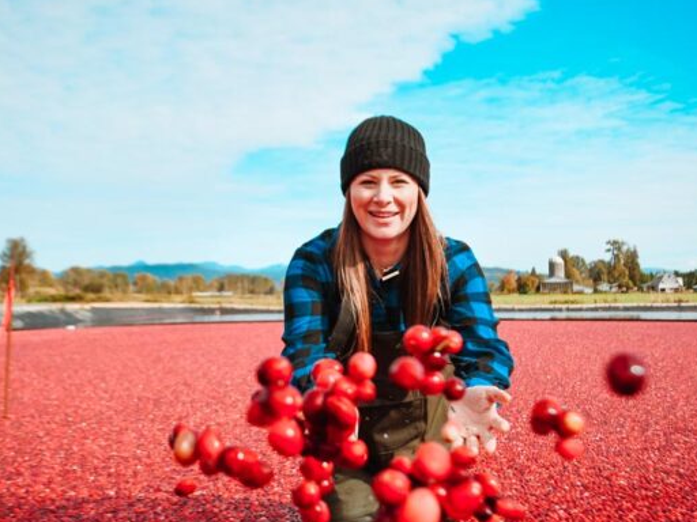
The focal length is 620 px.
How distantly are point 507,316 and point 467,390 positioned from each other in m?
30.2

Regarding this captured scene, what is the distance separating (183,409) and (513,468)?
4905mm

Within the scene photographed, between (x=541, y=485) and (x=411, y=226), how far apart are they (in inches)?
102

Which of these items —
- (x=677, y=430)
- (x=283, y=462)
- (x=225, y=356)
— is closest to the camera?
(x=283, y=462)

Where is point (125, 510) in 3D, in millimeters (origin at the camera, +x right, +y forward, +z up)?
(-1588, 4366, -1781)

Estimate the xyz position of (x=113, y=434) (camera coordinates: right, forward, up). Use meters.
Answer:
(-2.68, 6.98, -1.98)

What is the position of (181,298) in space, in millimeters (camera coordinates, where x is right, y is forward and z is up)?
(-16252, 59796, -3641)

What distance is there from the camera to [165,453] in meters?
6.12

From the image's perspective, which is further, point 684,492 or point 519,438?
point 519,438

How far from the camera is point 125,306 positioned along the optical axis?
1765 inches

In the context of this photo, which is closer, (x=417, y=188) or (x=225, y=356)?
(x=417, y=188)

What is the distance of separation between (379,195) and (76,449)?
4.79 m

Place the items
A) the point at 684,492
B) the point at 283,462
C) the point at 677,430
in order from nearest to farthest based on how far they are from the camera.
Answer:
the point at 684,492 → the point at 283,462 → the point at 677,430

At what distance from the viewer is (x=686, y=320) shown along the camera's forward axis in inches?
975

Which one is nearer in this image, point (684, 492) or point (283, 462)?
point (684, 492)

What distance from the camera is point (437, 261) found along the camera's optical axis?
11.0ft

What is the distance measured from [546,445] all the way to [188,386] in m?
6.39

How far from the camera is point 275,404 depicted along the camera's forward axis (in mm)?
1865

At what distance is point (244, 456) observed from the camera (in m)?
2.00

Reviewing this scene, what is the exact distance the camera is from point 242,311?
138 feet

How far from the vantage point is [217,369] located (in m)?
12.7

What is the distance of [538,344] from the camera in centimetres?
1703

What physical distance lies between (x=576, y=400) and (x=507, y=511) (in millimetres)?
7440
